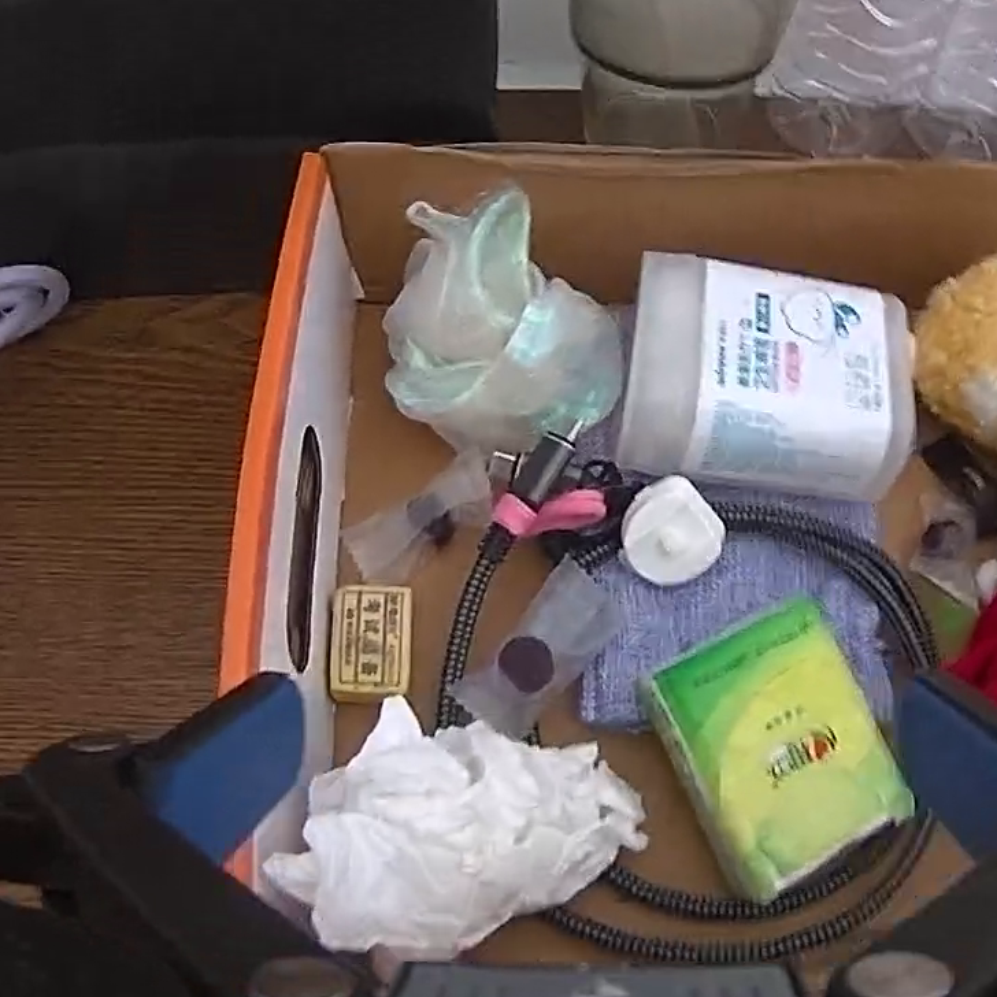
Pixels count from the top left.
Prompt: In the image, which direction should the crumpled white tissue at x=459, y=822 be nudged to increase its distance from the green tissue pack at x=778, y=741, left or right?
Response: Left

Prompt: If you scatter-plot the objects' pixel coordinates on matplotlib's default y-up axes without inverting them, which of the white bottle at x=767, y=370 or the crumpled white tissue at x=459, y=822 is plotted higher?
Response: The crumpled white tissue

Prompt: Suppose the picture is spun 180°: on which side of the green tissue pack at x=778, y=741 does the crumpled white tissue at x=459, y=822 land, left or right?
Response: Right

